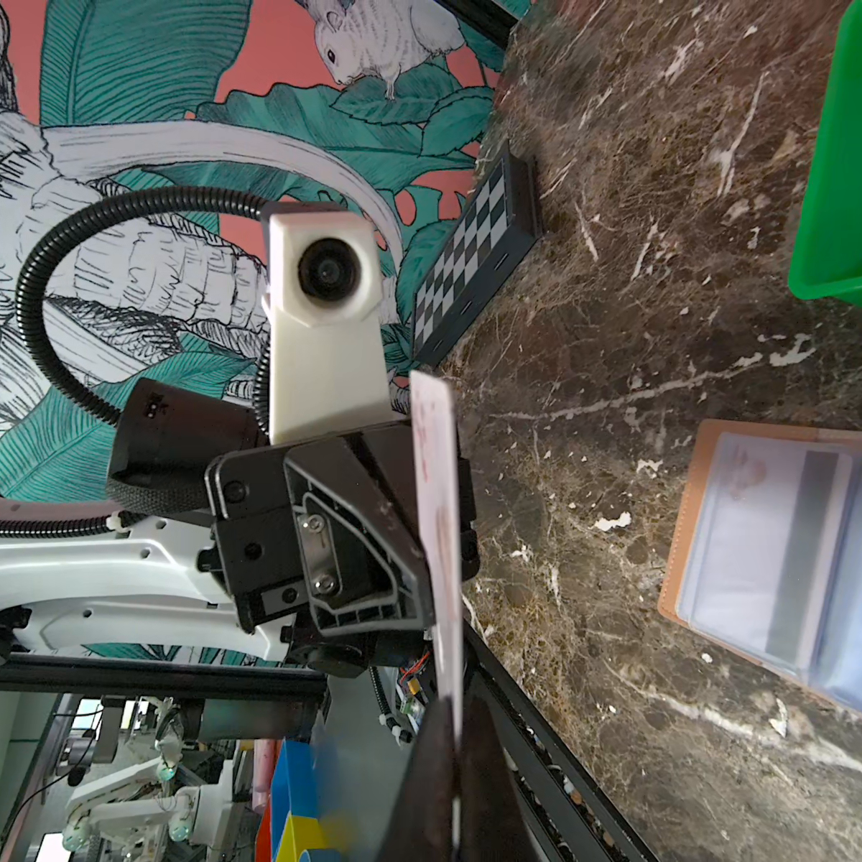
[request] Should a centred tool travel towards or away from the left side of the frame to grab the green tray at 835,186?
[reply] away from
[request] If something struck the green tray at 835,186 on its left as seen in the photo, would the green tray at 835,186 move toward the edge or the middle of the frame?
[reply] the edge
